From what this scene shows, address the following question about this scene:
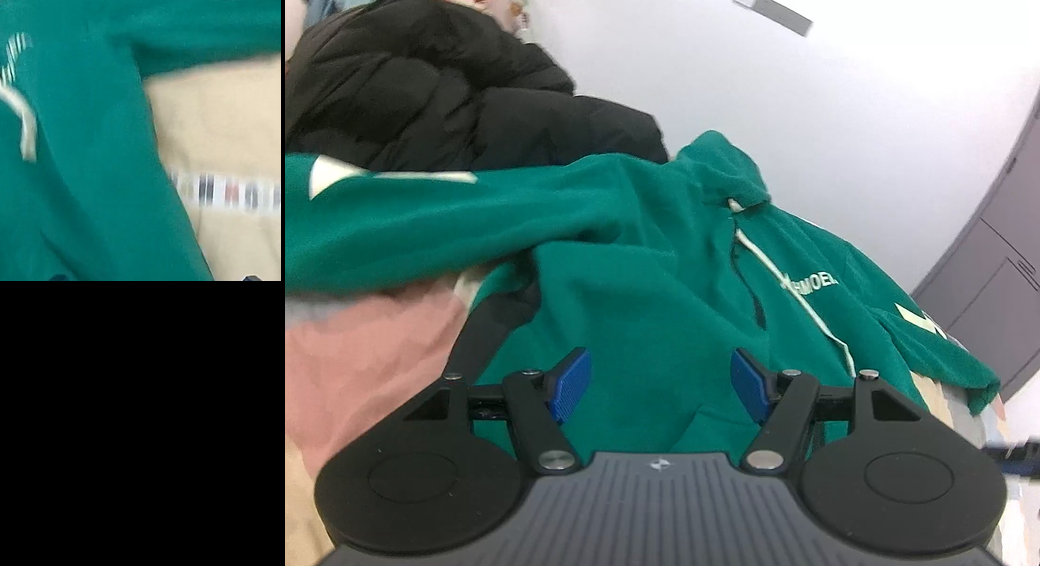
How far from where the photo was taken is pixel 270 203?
24.5 cm

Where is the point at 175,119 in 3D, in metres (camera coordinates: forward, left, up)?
(0.314, -0.029, 0.018)

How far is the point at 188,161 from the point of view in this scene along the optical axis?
284 millimetres

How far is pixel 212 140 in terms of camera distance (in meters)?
0.293

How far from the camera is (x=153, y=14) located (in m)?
0.390

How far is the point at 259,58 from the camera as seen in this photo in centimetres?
34.0

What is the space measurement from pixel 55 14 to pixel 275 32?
0.246 meters

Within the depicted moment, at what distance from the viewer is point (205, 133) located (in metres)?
0.299

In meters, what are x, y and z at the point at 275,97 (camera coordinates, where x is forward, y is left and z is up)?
(0.306, -0.114, 0.039)

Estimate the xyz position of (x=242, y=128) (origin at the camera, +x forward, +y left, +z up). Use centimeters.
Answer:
(29.4, -8.1, 1.1)

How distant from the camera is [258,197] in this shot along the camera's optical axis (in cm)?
25.1

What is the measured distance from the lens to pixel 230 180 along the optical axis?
0.266 m

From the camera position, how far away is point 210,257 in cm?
22.7
